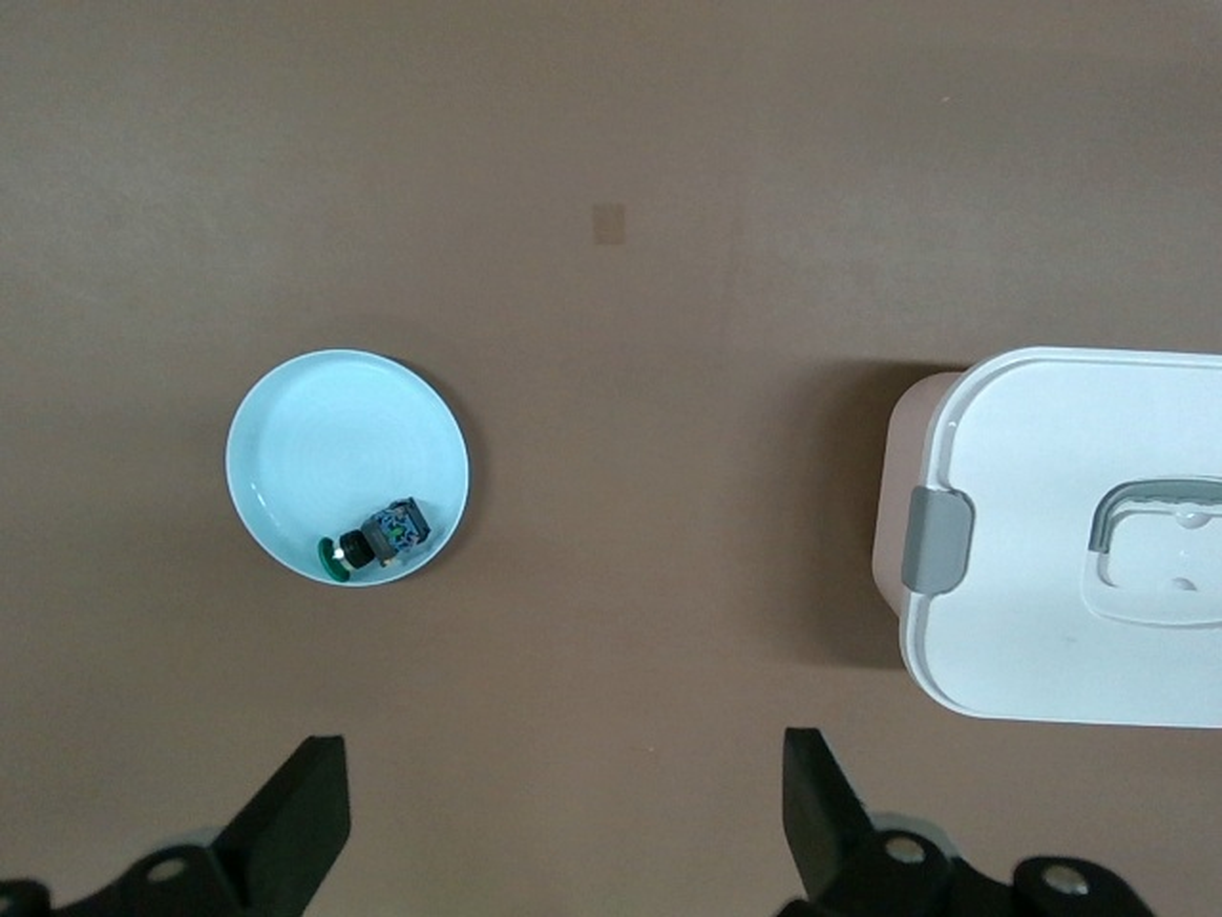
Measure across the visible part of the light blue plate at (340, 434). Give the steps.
Actual size ≈ 18.5 cm
Opposite edges: (228, 468), (468, 468)
Size in pixels = 468 - 228 = 240 px
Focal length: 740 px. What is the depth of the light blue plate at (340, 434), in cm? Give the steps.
Depth = focal length × actual size / size in pixels = 740 × 18.5 / 240 = 57.0 cm
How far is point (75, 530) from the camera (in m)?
0.585
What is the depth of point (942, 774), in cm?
64.7
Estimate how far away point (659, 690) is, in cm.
62.5
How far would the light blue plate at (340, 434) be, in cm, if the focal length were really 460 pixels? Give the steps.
Depth = focal length × actual size / size in pixels = 460 × 18.5 / 240 = 35.5 cm
